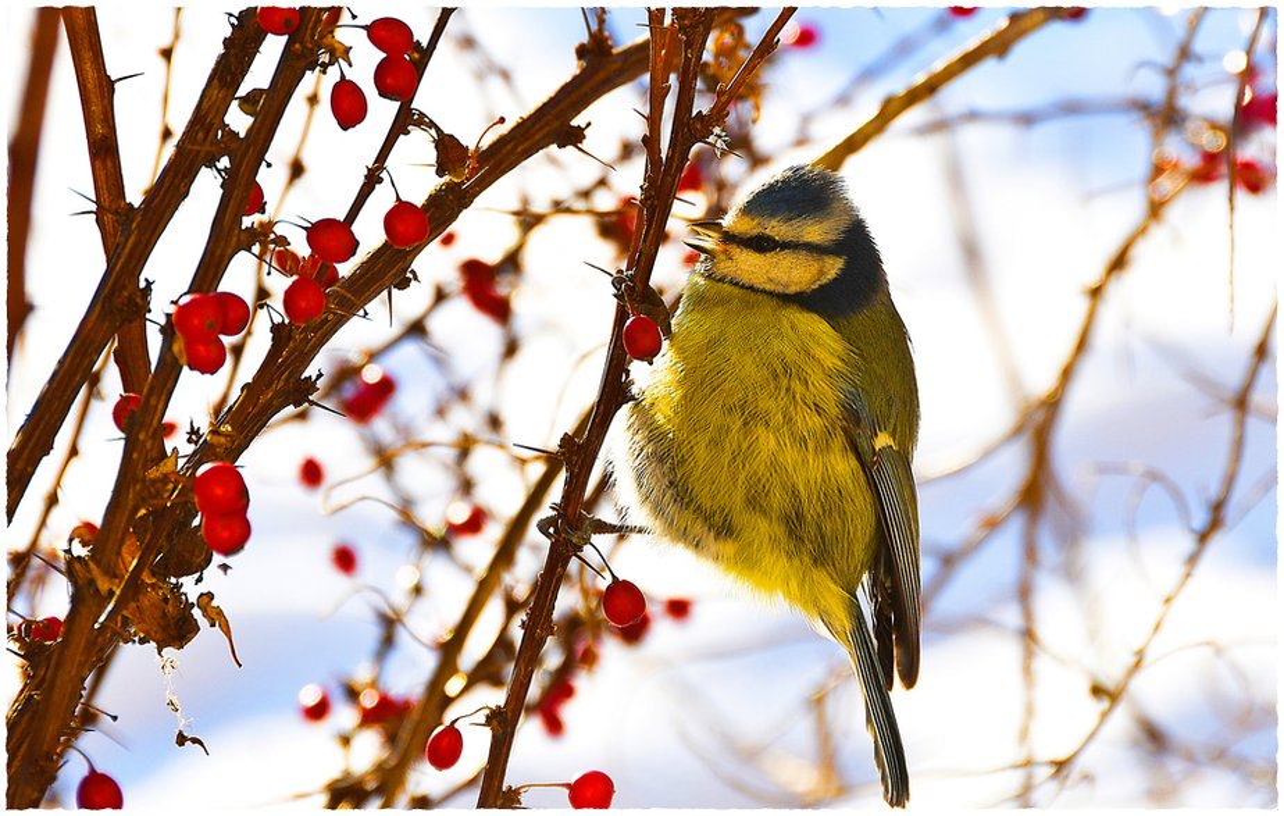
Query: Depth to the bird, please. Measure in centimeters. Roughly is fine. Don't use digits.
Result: Thirty-five centimetres.
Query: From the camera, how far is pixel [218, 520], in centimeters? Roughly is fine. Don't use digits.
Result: Twenty-three centimetres.
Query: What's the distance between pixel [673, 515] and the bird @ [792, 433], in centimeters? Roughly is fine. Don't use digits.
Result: Three centimetres.
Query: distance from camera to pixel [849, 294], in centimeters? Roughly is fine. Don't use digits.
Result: Thirty-seven centimetres.
